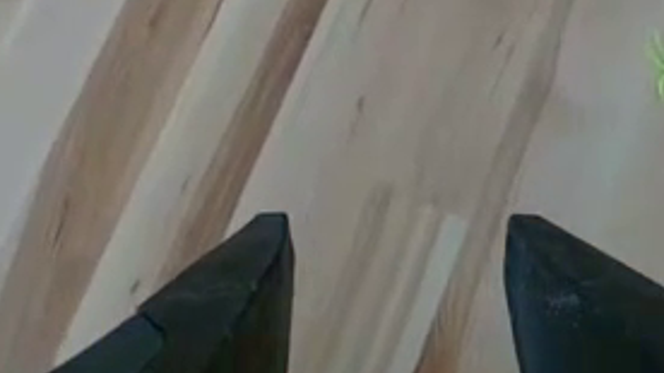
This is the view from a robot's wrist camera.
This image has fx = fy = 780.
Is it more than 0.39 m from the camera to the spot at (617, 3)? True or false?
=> False
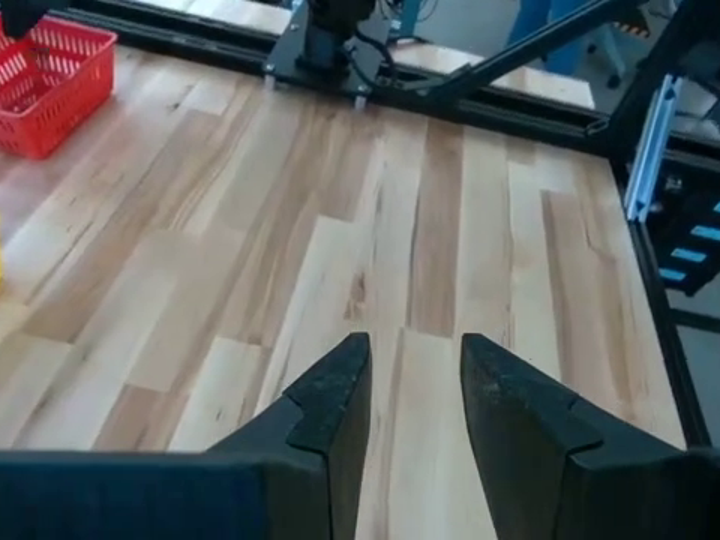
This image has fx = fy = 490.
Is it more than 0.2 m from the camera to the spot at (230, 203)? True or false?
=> True
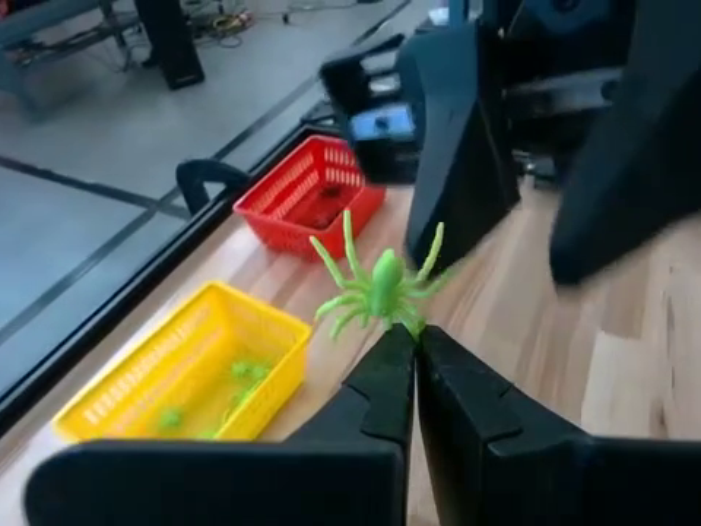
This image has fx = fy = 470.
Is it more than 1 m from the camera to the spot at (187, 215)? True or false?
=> True
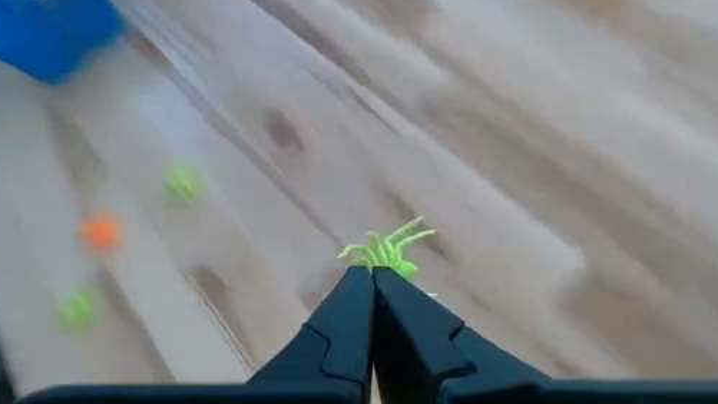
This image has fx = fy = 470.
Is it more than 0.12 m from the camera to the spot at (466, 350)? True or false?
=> False
